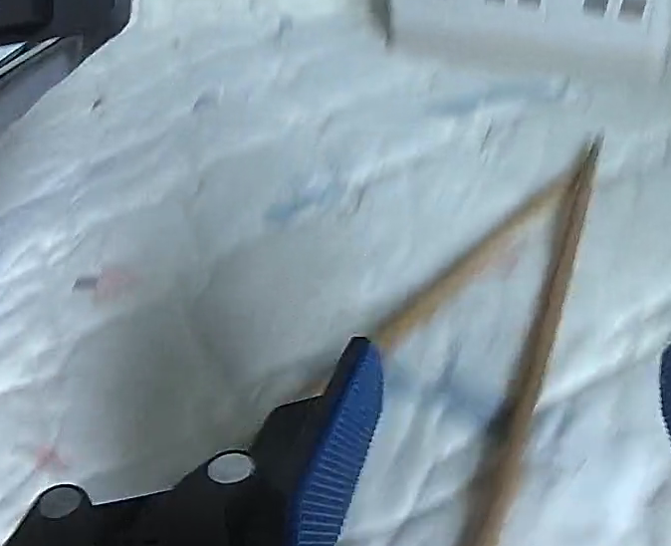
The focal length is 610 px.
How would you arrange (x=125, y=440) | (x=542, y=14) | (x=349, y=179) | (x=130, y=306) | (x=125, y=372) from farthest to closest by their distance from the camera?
(x=542, y=14) > (x=349, y=179) > (x=130, y=306) > (x=125, y=372) > (x=125, y=440)

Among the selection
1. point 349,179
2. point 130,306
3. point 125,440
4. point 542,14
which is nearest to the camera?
point 125,440

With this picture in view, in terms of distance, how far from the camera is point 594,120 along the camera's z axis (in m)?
0.307

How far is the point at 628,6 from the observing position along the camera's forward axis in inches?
11.73

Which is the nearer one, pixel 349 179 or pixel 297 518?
pixel 297 518

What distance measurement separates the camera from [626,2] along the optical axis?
0.297m

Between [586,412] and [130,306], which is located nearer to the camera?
[586,412]

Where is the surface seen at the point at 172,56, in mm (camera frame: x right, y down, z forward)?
(-141, -168, 469)

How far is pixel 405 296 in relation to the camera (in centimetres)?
24.4

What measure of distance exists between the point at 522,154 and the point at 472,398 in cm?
14.7

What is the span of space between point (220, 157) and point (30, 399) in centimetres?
17.1

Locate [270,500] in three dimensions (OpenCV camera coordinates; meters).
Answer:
(-0.010, 0.031, 0.080)

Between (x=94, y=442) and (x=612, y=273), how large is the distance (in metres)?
0.217

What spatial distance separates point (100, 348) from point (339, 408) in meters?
0.188

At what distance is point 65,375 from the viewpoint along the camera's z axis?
0.813ft

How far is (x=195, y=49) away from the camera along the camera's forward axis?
47.3 cm

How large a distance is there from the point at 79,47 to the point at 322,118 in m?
0.388

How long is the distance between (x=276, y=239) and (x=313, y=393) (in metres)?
0.088

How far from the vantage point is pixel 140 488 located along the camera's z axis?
0.668ft

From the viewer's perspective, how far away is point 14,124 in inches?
17.56

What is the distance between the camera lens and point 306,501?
0.266 feet

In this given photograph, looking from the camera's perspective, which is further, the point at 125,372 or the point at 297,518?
the point at 125,372

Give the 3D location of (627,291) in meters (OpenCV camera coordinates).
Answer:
(0.113, 0.009, 0.220)
